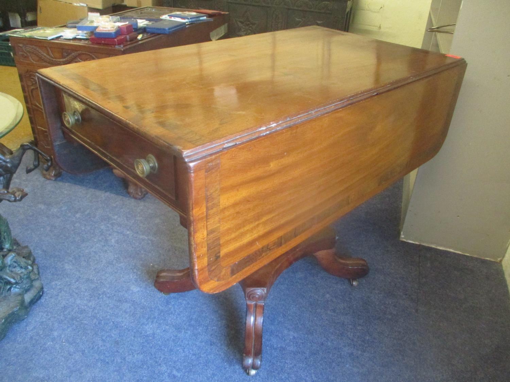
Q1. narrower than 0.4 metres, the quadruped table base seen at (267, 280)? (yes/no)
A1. No.

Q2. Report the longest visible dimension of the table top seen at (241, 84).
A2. Approximately 1.09 metres.

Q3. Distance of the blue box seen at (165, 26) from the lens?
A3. The depth is 2.66 metres.

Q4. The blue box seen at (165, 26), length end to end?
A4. Roughly 0.17 metres.

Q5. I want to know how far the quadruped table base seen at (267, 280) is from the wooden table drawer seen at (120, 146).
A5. My estimate is 0.61 metres.

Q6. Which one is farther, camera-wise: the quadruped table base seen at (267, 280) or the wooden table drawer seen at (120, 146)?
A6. The quadruped table base is more distant.

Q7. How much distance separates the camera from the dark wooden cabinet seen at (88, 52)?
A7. Maybe 2.45 metres.

